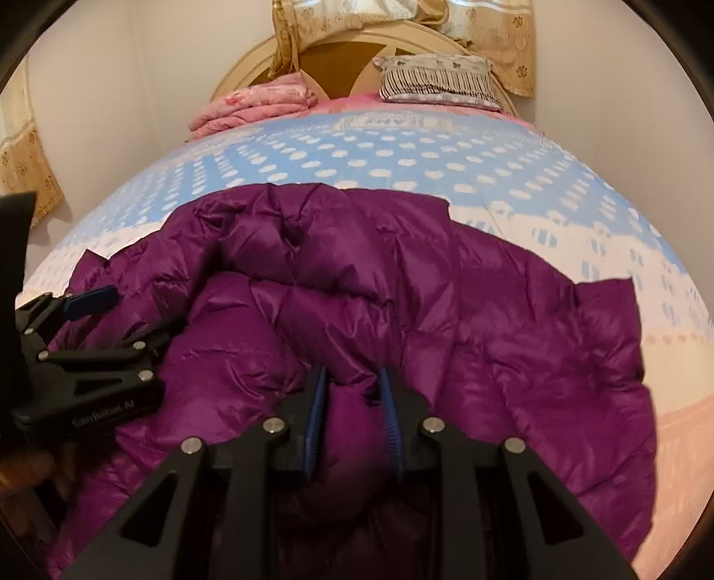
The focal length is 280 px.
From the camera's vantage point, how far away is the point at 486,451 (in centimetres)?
6.5

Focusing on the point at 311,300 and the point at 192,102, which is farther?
the point at 192,102

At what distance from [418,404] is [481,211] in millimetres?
225

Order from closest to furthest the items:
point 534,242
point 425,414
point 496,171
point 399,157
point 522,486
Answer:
1. point 522,486
2. point 425,414
3. point 534,242
4. point 496,171
5. point 399,157

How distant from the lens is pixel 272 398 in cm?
11.2

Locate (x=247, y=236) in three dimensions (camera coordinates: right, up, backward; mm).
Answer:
(-65, 44, -164)

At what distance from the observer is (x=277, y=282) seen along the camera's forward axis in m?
0.163

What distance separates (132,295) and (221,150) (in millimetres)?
614

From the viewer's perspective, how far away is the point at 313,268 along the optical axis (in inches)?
5.52

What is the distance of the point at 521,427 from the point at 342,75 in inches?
63.66

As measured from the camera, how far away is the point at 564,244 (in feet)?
0.637

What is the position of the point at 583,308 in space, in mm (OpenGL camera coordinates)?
(148, -2, -125)

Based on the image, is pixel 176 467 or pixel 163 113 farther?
pixel 163 113

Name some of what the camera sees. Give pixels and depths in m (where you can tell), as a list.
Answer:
- rounded cream wooden headboard [250,67]
- folded pink blanket [255,105]: 0.894 m
- purple quilted puffer jacket [402,312]: 0.131 m
- striped grey pillow [440,80]: 0.858 m

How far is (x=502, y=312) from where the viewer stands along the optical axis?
0.137 meters

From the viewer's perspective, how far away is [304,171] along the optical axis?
347mm

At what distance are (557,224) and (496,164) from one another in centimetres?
17.5

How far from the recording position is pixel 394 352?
11.9 centimetres
